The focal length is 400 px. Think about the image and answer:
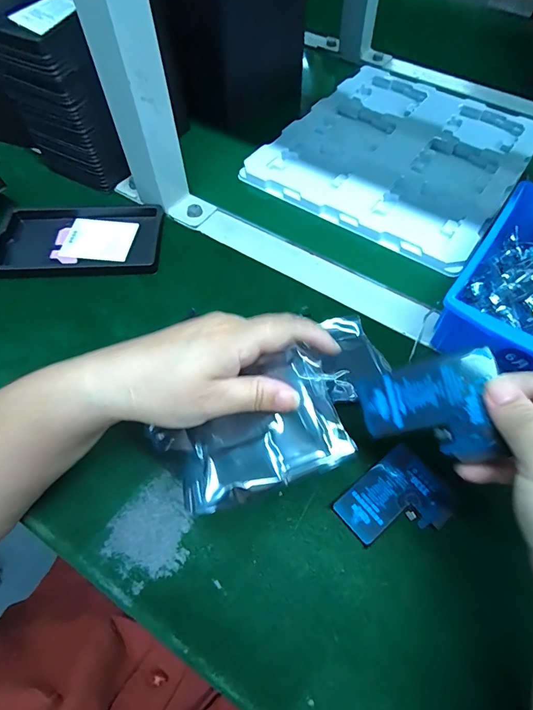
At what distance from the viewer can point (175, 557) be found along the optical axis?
0.261m

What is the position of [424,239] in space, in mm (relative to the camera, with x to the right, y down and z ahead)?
(177, -127, 442)

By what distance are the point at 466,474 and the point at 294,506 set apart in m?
0.118

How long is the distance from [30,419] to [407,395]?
208 millimetres

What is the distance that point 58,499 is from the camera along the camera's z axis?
285 millimetres

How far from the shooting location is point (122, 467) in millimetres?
296

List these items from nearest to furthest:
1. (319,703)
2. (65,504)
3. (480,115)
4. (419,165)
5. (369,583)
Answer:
(319,703), (369,583), (65,504), (419,165), (480,115)

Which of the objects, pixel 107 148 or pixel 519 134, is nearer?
pixel 107 148

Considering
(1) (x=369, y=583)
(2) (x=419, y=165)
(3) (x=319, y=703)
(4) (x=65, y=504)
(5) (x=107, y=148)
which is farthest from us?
(2) (x=419, y=165)

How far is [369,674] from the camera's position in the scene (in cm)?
22.1

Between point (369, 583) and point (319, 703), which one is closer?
point (319, 703)

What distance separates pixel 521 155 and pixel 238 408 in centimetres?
51.6

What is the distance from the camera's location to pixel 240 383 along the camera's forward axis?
22.7cm

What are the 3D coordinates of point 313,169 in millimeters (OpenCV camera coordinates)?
(59, -227, 500)

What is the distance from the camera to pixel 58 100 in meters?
0.394

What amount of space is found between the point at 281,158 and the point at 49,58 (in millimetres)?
249

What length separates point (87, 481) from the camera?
292mm

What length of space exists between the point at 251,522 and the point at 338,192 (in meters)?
0.368

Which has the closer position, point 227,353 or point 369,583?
point 227,353

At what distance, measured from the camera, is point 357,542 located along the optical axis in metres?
0.264

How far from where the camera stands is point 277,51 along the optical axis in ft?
1.814

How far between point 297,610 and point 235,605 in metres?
0.039

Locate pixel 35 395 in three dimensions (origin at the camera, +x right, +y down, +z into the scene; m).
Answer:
(-0.125, 0.023, 0.221)
